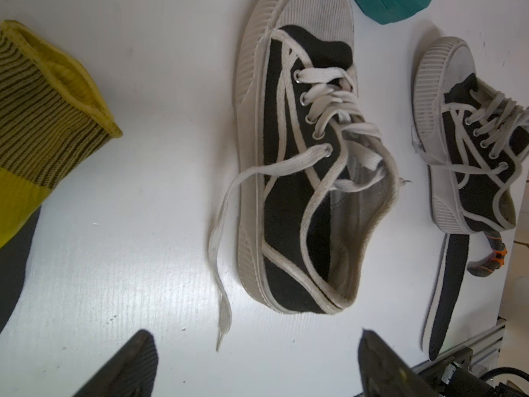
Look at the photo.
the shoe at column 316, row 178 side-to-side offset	Right: 1.4 inches
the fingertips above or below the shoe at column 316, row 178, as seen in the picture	Below
